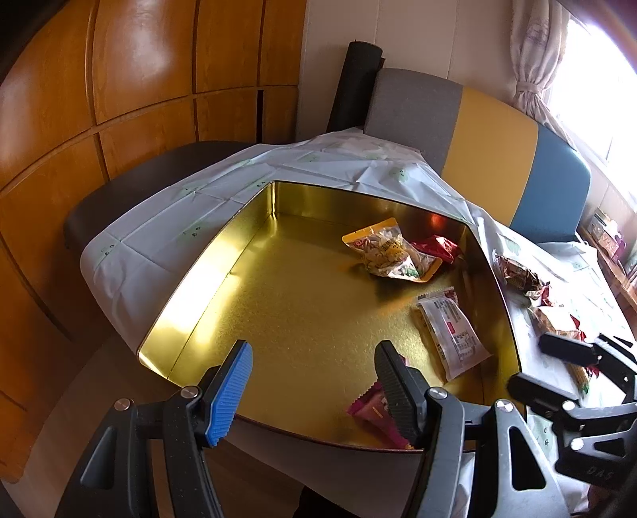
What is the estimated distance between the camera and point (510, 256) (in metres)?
0.317

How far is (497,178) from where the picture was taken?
2.380 ft

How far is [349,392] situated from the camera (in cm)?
17.1

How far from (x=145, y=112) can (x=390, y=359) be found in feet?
2.806

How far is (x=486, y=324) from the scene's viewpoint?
0.642ft

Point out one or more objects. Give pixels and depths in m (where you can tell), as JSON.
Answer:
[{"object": "gold tin tray", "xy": [223, 287], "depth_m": 0.233}, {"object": "clear white packet", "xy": [452, 331]}, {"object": "red packet", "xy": [436, 247], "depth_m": 0.252}, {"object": "yellow-edged snack bag", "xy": [388, 249], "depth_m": 0.248}]

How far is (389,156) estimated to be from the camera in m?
0.609

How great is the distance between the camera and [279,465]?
0.133 meters

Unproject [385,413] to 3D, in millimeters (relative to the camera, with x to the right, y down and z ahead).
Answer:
(45, 84, 132)

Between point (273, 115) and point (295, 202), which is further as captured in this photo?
point (273, 115)

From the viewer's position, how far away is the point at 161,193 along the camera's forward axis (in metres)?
0.380

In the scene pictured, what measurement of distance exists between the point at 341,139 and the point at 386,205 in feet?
1.807

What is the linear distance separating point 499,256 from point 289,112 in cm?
132.3

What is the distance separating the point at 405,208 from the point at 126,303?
35.3 centimetres

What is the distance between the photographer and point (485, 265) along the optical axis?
21.9 centimetres

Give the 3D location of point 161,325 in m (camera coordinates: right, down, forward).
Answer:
(-0.108, 0.034, 0.147)

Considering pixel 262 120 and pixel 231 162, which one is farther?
pixel 262 120

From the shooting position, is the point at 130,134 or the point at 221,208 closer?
the point at 221,208
